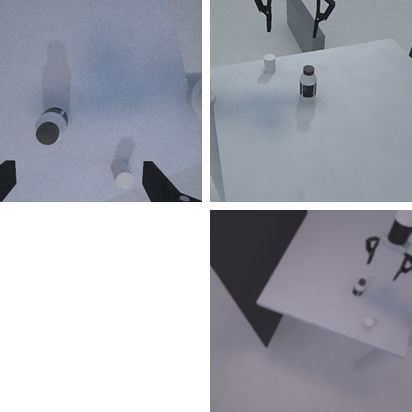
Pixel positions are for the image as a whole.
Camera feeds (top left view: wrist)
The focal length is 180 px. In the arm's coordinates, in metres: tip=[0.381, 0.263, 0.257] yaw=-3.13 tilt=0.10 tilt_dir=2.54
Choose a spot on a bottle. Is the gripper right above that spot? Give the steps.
Bottle: pixel (52, 125)
Spot straight below the gripper: (79, 116)
Error right in the image ≈ -0.037 m
Error up in the image ≈ 0.009 m (measured parallel to the ground, though from here the point appears below the landing spot)
Image right, in the arm's axes = (cos(yaw), sin(yaw)) = (cos(-3.13), sin(-3.13)) = (-1.000, -0.012)
Image up, in the arm's axes = (-sin(yaw), cos(yaw)) = (0.012, -1.000)
Move = error right · image right + error up · image up = -0.037 · (-1.000, -0.012) + 0.009 · (0.012, -1.000) = (0.037, -0.009) m
Target = tip + move = (0.381, 0.263) + (0.037, -0.009) = (0.418, 0.254) m
Distance to move = √(0.037² + (-0.009)²) = 0.038 m
Lined up (within 0.02 m)? 0.038 ≥ 0.02, so no
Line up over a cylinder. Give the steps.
Cylinder: pixel (121, 174)
Spot straight below the gripper: (79, 116)
Error right in the image ≈ 0.075 m
Error up in the image ≈ -0.096 m
Image right, in the arm's axes = (cos(yaw), sin(yaw)) = (cos(-3.13), sin(-3.13)) = (-1.000, -0.012)
Image up, in the arm's axes = (-sin(yaw), cos(yaw)) = (0.012, -1.000)
Move = error right · image right + error up · image up = 0.075 · (-1.000, -0.012) + (-0.096) · (0.012, -1.000) = (-0.076, 0.095) m
Target = tip + move = (0.381, 0.263) + (-0.076, 0.095) = (0.305, 0.358) m
Distance to move = √((-0.076)² + 0.095²) = 0.122 m
Lined up before the move (within 0.02 m)? 0.122 ≥ 0.02, so no
